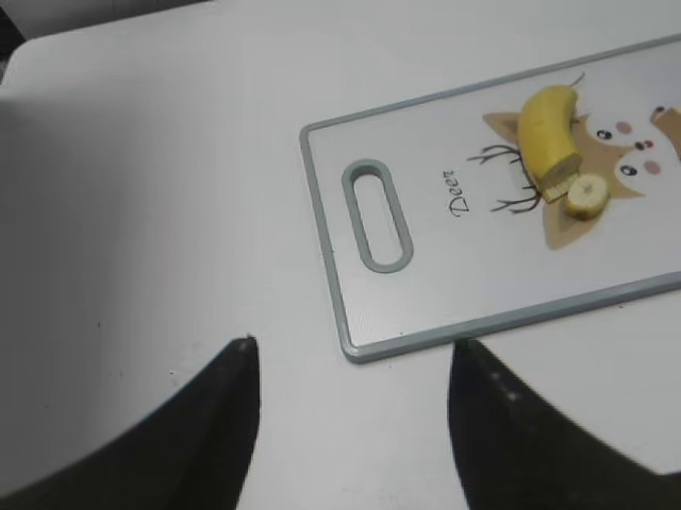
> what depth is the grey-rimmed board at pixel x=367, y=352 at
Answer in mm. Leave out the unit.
334
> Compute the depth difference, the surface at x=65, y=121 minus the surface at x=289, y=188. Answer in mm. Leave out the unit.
75
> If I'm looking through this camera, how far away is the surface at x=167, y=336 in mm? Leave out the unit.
366
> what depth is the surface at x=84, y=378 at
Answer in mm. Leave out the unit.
355
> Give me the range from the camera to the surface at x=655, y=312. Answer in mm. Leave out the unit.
338
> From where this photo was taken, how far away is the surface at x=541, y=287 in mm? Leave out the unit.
347
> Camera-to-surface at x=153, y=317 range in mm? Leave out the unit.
376
